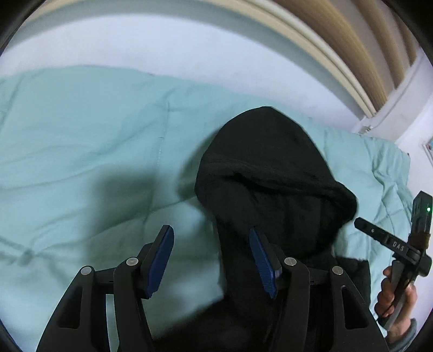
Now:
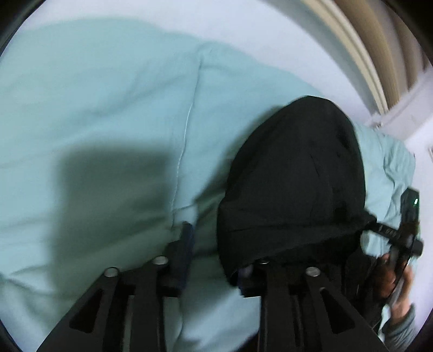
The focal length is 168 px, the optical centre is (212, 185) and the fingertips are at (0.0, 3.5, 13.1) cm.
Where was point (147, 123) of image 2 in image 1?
[133, 158]
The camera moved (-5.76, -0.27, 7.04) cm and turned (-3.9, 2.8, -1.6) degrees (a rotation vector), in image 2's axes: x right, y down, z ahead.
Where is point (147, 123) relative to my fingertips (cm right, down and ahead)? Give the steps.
Match in image 1: (133, 158)
Lens distortion: too large to triangulate
Depth by eye: about 11.7 cm
Right of the camera: about -5.1 cm
Down from the camera: about -4.8 cm
From the fingertips = (right, down, depth) - fingertips = (-5.1, -4.8, 11.7) - (0.0, 3.5, 13.1) = (-5.1, -8.3, -1.4) cm
Between the fingers? no
